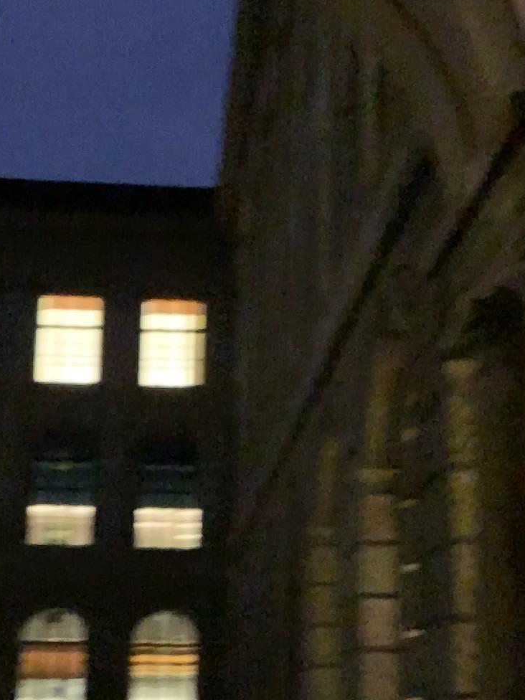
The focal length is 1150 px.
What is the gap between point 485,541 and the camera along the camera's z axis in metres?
4.20

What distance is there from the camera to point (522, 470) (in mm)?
3643

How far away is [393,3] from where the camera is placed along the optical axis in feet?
15.6

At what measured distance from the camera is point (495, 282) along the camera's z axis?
13.2 feet

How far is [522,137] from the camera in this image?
13.0 ft

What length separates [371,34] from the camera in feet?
16.6
